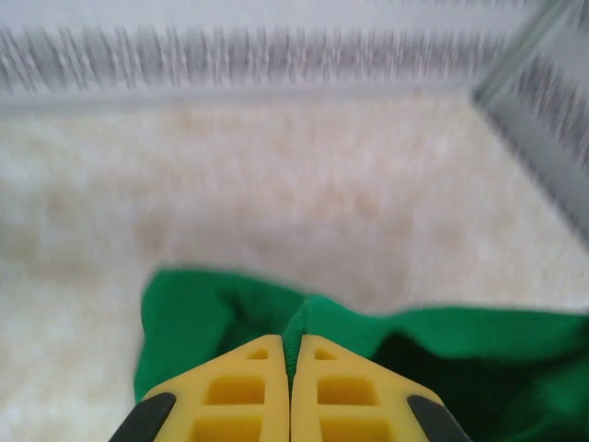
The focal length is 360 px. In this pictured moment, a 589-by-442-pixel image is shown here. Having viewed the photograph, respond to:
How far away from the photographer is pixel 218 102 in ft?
1.82

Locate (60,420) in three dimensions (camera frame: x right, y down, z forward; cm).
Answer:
(-19.8, 17.0, 31.0)

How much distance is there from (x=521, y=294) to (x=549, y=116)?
14.13 inches

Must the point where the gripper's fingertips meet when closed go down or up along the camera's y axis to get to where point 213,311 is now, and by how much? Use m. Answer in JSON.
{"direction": "down", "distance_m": 0.053}

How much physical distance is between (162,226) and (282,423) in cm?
39.8

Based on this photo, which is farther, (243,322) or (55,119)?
(55,119)

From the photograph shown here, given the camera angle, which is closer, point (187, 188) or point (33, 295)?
point (33, 295)

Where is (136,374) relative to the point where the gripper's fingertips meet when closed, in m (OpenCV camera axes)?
(-0.142, 0.105, 0.240)

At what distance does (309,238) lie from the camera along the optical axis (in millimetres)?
460

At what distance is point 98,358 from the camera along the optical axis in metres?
0.34

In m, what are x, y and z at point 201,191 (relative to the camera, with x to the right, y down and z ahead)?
(-0.112, -0.042, 0.465)

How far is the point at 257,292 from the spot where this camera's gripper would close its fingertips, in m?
0.29

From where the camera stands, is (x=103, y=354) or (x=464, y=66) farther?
(x=464, y=66)

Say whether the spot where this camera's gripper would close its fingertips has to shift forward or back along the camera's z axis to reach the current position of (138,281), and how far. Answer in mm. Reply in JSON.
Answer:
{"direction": "forward", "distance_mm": 294}

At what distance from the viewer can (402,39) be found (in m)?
0.58

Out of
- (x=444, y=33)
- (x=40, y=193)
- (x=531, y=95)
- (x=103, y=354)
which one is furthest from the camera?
(x=531, y=95)

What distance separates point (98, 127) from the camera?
484mm

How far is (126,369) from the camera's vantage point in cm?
34.1

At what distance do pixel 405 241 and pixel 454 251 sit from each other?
0.07m

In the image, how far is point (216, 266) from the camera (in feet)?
1.36

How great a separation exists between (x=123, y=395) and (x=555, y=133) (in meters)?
0.76

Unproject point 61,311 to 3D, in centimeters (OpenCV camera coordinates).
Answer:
(-22.5, 8.7, 35.6)

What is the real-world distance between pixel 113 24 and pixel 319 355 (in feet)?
1.58

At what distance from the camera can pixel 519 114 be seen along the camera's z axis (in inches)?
27.11

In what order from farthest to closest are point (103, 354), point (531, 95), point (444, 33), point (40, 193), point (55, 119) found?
point (531, 95) > point (444, 33) > point (55, 119) > point (40, 193) > point (103, 354)

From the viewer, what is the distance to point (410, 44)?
1.936ft

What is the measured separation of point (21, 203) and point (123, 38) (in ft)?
0.76
